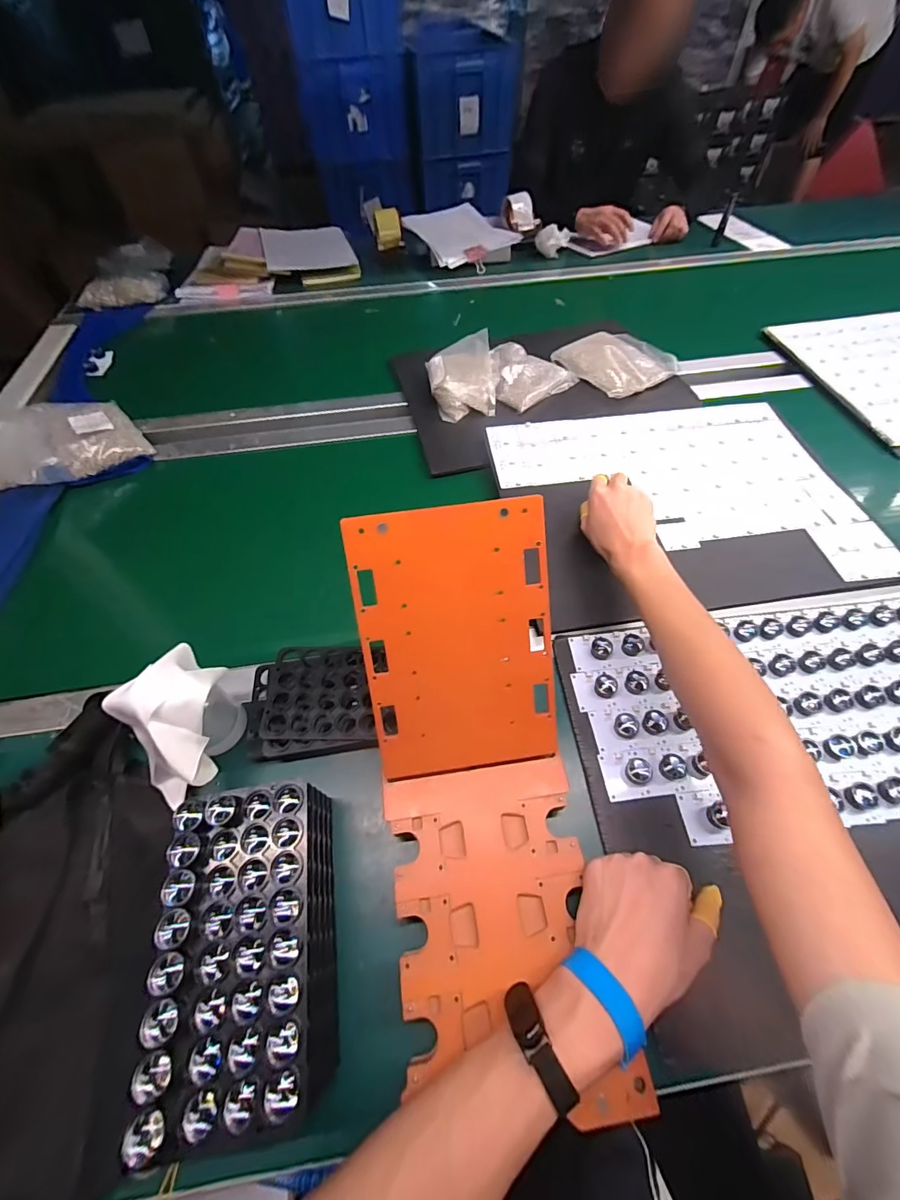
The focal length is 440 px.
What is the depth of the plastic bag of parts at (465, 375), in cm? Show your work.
Edges: (479, 331), (493, 416)
Real span: about 15.1 cm
Span in the image = sqrt((493 - 479)^2 + (416 - 331)^2) = 86 px
Depth = focal length * real span / span in the image = 440 * 15.1 / 86 = 77.3 cm
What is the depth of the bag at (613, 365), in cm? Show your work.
Edges: (550, 358), (677, 374)
Real span: about 23.3 cm
Span in the image = sqrt((677 - 550)^2 + (374 - 358)^2) = 128 px
Depth = focal length * real span / span in the image = 440 * 23.3 / 128 = 80.1 cm
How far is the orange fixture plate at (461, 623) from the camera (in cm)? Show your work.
Edges: (441, 507), (472, 769)
Real span: about 22.4 cm
Span in the image = sqrt((472 - 441)^2 + (769 - 507)^2) = 264 px
Depth = focal length * real span / span in the image = 440 * 22.4 / 264 = 37.3 cm
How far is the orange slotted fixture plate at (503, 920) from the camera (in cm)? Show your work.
Edges: (522, 761), (581, 1130)
Real span: about 29.8 cm
Span in the image = sqrt((581 - 522)^2 + (1130 - 761)^2) = 374 px
Depth = focal length * real span / span in the image = 440 * 29.8 / 374 = 35.1 cm
